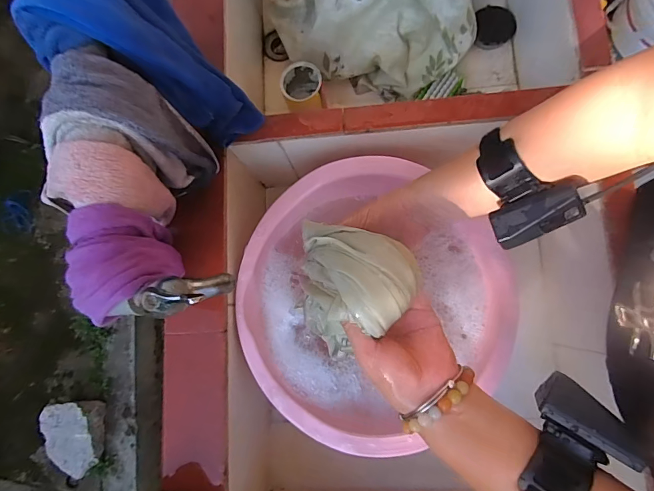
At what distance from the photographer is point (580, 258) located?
1.692 feet

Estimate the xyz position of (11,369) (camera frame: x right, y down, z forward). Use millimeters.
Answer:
(-1103, 435, 1364)

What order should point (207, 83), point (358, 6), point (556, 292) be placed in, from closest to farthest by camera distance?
point (207, 83)
point (556, 292)
point (358, 6)

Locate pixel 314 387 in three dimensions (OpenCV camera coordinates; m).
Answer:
(-0.016, 0.181, 0.494)

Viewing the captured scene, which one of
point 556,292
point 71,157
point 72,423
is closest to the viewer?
point 71,157

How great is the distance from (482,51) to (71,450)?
153.1 centimetres

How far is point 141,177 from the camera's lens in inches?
13.94

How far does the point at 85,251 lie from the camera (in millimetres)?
306

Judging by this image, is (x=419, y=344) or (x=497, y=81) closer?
(x=419, y=344)

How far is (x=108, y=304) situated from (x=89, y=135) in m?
0.140

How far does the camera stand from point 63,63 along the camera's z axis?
1.024ft

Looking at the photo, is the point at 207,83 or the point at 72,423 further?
the point at 72,423

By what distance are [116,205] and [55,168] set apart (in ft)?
0.182

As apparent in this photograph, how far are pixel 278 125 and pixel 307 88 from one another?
0.594ft

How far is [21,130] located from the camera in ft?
5.079

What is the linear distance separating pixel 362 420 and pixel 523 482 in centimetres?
23.7

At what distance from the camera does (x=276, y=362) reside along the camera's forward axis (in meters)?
0.505

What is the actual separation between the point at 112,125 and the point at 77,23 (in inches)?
3.26

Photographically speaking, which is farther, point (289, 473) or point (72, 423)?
point (72, 423)

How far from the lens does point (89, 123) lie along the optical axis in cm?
31.5

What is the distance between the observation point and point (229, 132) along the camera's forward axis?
0.515 metres

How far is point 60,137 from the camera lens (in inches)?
12.60

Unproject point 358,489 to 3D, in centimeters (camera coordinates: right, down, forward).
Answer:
(4.8, 37.0, 59.0)
